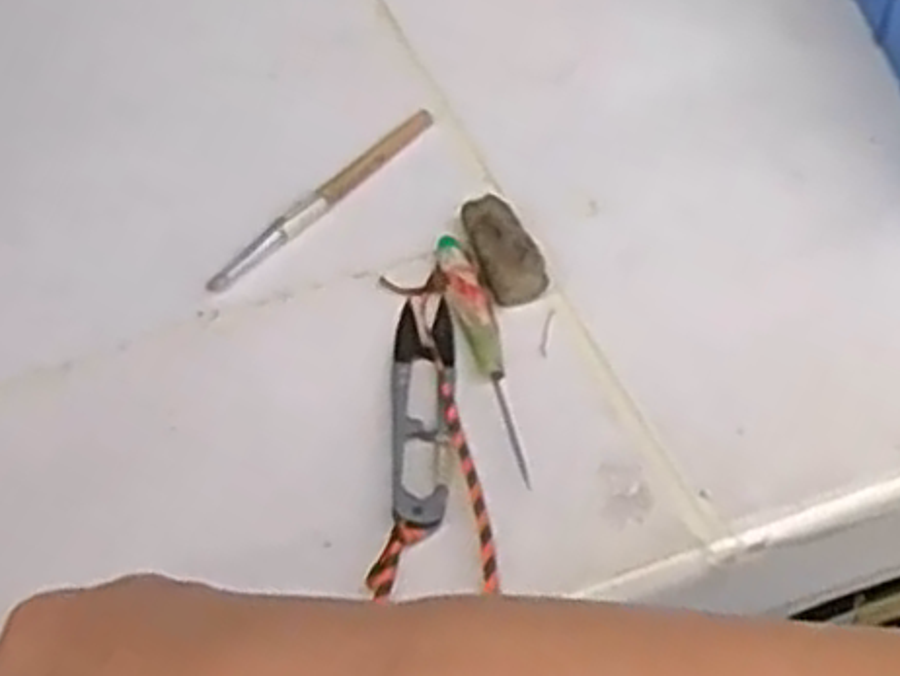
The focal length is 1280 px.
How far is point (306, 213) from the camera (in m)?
0.532
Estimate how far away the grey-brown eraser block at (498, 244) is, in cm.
50.8
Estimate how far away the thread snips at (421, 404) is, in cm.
45.9
